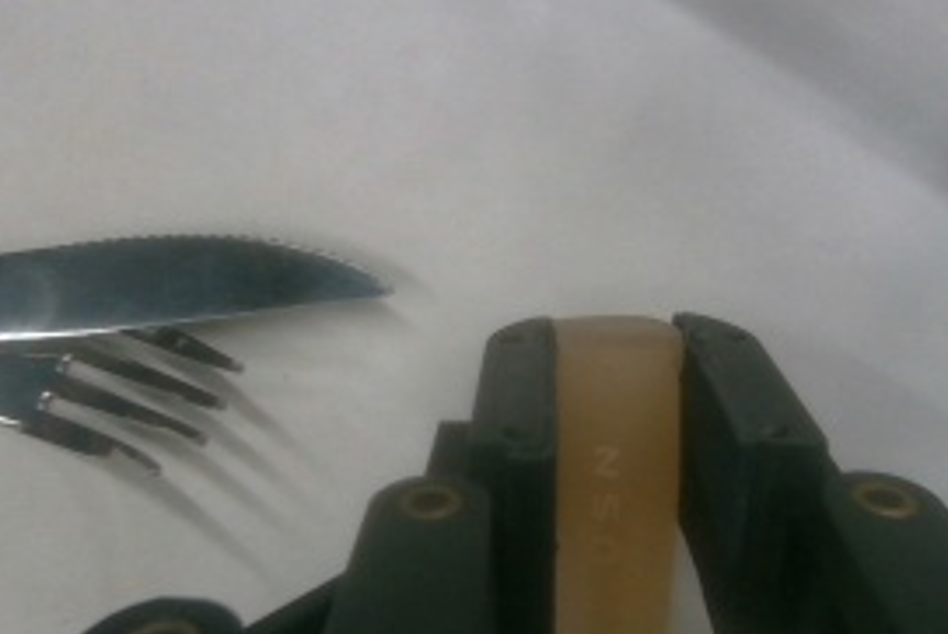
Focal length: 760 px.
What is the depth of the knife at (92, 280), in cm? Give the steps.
Physical size ≈ 1.5 cm
Endpoints: (89, 242), (98, 329)
Apparent size = √((98 − 89)² + (329 − 242)²) = 87 px
Distance from the camera = focal length × physical size ÷ apparent size = 760 × 1.5 ÷ 87 = 13.1 cm
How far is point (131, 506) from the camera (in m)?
0.119
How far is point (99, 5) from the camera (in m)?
0.143
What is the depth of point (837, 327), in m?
0.121
